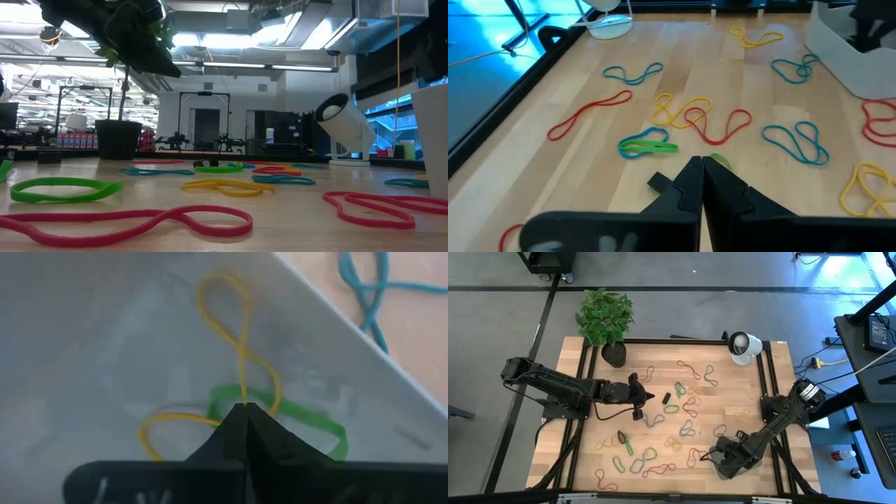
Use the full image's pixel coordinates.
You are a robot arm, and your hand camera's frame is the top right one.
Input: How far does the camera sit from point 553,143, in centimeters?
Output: 33.3 centimeters
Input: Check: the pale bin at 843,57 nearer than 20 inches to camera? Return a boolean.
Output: true
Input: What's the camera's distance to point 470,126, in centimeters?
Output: 34.8 centimeters
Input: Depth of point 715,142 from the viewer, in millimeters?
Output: 305 millimeters
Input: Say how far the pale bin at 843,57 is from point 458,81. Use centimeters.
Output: 292.7 centimeters
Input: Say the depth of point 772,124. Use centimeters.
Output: 31.4 centimeters
